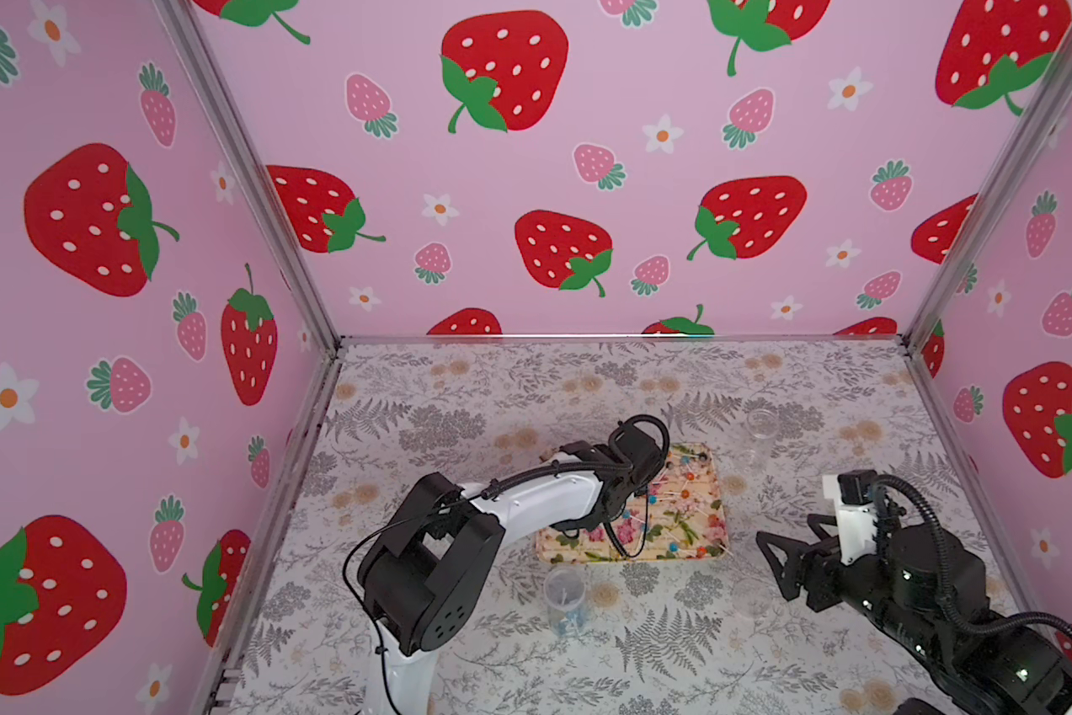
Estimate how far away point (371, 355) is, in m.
1.215
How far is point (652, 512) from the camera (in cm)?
98.8
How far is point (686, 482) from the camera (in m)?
1.021
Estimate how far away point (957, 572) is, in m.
0.510
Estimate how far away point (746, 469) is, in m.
1.051
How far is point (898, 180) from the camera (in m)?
1.017
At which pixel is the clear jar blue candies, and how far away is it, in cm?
(568, 606), 79.1 cm
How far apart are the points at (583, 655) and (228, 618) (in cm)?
54.2
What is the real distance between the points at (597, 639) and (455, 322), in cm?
69.3
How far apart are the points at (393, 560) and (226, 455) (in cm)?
62.7
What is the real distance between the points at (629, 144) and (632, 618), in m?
0.724
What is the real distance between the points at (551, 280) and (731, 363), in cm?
38.8
